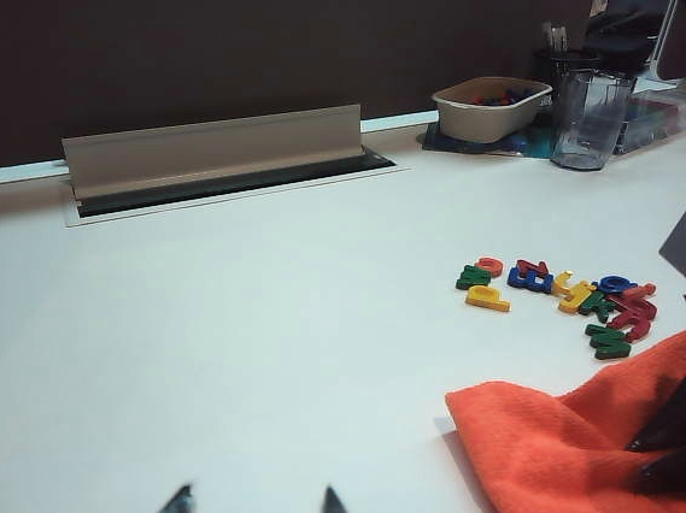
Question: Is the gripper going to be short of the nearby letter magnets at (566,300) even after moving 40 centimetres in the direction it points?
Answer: No

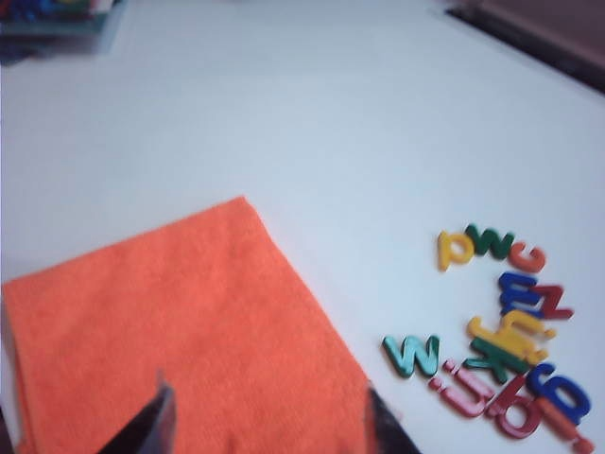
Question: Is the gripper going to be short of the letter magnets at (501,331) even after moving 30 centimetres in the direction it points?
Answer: No

